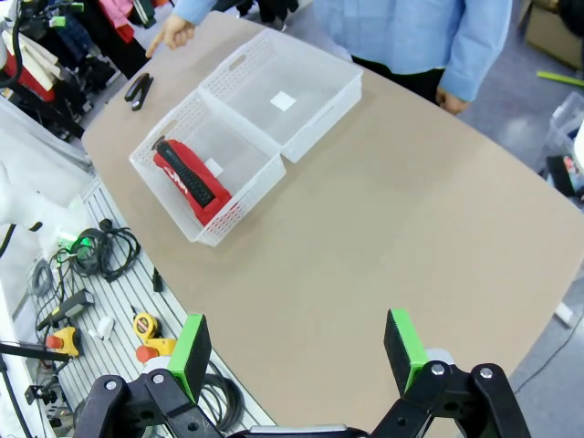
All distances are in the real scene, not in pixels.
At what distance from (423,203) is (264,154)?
1.022ft

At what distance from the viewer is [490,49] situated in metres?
0.475

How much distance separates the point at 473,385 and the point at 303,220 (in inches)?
18.72

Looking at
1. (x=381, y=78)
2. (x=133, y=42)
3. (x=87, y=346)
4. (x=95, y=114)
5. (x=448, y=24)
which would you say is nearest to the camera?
(x=448, y=24)

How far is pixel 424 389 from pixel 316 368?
412mm

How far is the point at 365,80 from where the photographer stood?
24.64 inches

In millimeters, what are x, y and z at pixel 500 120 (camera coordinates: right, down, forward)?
(1080, -546, 1426)

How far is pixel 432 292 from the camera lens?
46.1 cm

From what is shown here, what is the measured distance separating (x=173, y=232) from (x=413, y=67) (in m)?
0.603

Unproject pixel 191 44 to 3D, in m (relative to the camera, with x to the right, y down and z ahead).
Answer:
(-0.304, -0.547, 0.864)

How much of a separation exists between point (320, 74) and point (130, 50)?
160.7cm

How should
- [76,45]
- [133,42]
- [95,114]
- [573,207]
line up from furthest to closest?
[95,114] → [133,42] → [76,45] → [573,207]

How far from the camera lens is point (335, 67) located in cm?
59.4

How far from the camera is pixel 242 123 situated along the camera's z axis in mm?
596

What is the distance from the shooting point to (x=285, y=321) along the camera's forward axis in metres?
0.513

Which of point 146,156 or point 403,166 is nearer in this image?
point 403,166

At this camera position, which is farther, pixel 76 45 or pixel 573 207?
pixel 76 45

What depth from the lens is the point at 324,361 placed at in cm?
47.3

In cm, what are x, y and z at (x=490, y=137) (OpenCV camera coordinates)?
(99.2, -44.5, 141.7)

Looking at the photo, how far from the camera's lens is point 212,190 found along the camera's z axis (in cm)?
57.5

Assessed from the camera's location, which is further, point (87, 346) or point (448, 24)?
point (87, 346)

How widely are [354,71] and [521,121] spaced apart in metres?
1.390

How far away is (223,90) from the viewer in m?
0.702
